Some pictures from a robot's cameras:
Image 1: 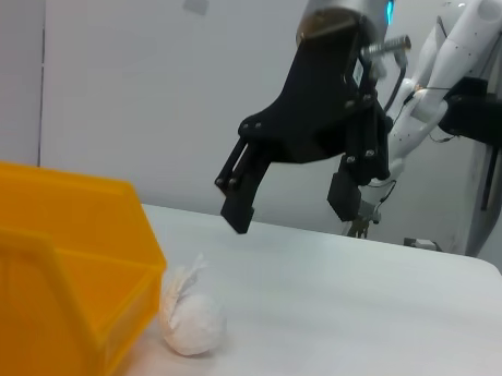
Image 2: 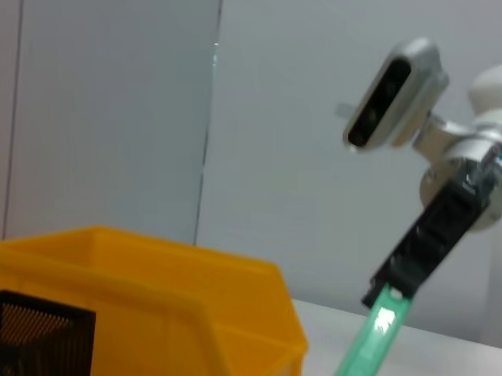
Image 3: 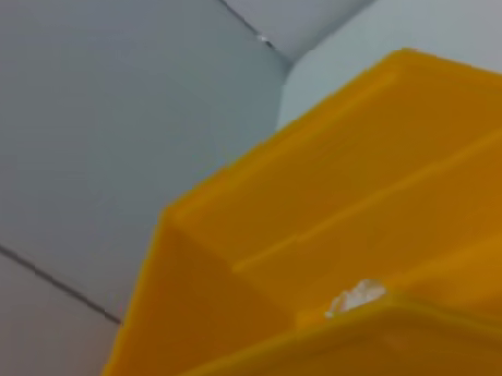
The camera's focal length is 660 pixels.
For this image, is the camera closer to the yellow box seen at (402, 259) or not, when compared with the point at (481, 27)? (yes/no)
yes
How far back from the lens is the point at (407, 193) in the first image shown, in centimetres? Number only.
249.5
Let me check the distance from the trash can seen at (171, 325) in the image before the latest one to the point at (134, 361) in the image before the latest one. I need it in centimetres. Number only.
4.2
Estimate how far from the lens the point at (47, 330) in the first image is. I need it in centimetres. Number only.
38.9
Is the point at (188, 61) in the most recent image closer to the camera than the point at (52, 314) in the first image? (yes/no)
no
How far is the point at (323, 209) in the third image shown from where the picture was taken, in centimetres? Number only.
37.5
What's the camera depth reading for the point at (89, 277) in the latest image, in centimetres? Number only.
43.6
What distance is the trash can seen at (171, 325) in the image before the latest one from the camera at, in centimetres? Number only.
43.4
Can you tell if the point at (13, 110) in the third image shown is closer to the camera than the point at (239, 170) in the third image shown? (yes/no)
no
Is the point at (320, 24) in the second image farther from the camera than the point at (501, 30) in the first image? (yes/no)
no
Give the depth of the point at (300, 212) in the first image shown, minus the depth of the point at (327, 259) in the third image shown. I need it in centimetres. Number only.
48.7
